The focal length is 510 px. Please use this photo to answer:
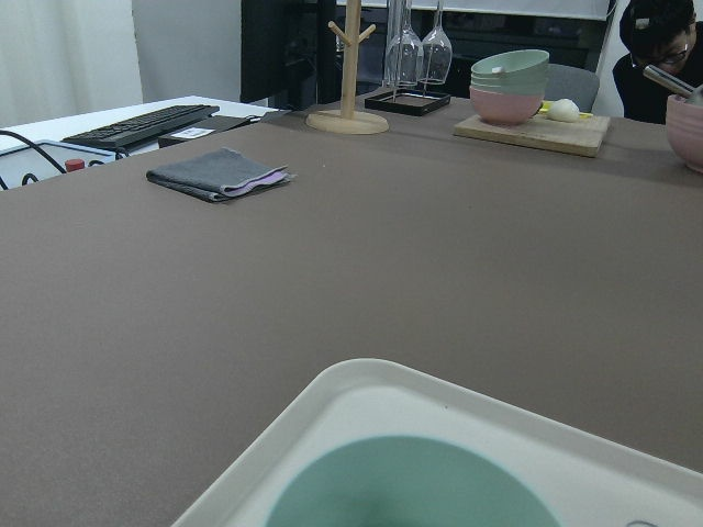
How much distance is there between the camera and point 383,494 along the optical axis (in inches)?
8.76

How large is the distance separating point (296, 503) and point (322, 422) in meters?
0.054

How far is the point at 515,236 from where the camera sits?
0.503 m

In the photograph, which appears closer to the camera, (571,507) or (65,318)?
(571,507)

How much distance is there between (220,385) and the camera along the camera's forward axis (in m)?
0.286

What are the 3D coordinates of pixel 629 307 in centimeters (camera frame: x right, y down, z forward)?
(21.3, 3.2, 39.1)

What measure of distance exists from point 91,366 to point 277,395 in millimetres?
110

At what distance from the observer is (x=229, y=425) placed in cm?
26.0

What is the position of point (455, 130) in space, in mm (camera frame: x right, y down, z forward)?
(182, -240, 900)

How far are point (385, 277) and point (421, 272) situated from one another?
33 millimetres

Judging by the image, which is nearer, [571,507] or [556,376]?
[571,507]

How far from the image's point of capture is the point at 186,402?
0.273 metres

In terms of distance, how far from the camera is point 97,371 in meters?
0.291

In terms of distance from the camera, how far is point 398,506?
0.720 ft

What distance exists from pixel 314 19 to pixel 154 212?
2.596 ft

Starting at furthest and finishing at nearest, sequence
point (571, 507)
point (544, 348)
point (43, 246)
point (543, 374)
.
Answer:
point (43, 246)
point (544, 348)
point (543, 374)
point (571, 507)

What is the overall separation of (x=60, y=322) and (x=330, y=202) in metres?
0.302

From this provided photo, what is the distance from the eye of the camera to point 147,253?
1.402 feet

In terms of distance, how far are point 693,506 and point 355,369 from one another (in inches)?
6.76

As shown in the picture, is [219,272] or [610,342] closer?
[610,342]

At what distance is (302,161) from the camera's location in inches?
27.67

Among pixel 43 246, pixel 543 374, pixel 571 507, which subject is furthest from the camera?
pixel 43 246

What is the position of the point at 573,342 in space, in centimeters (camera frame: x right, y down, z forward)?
(15.0, 5.1, 34.5)
